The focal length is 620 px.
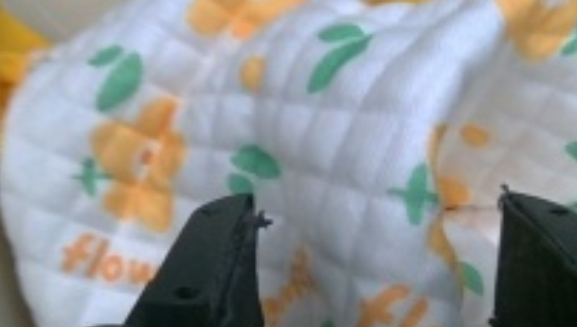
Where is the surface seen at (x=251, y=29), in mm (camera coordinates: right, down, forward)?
(-8, -29, 138)

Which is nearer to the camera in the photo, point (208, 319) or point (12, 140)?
point (208, 319)

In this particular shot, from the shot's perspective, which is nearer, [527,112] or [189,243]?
[189,243]

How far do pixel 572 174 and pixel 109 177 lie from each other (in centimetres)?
10.1

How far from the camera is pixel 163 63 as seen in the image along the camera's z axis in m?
0.140

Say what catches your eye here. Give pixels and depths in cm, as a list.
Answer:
- quilted cloth (353, 166): 9.1 cm

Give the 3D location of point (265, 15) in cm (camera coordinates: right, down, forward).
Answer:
(-0.5, -3.3, 14.2)

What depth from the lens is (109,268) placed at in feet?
0.440

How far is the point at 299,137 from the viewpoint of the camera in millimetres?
105

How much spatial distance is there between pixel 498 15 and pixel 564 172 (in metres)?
0.050

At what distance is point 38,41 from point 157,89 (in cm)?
6.3

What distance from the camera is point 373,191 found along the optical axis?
0.282 feet

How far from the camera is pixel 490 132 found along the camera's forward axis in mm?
132

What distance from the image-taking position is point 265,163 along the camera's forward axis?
0.397ft

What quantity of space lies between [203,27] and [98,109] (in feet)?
0.097

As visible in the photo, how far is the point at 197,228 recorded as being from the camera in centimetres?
8.8

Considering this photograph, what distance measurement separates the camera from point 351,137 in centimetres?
9.3

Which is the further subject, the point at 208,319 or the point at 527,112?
the point at 527,112
